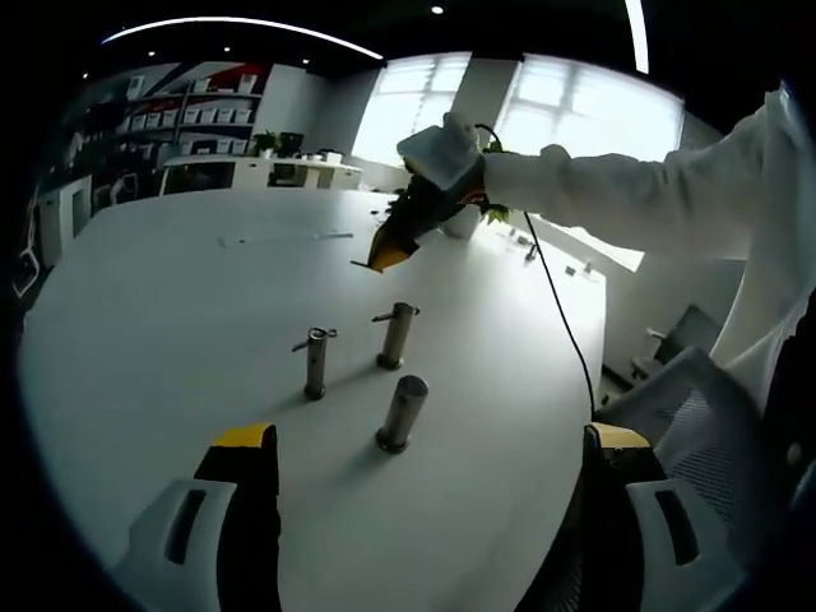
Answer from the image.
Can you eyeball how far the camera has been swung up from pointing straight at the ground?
62 deg
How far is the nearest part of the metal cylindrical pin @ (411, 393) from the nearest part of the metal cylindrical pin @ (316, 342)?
54 mm
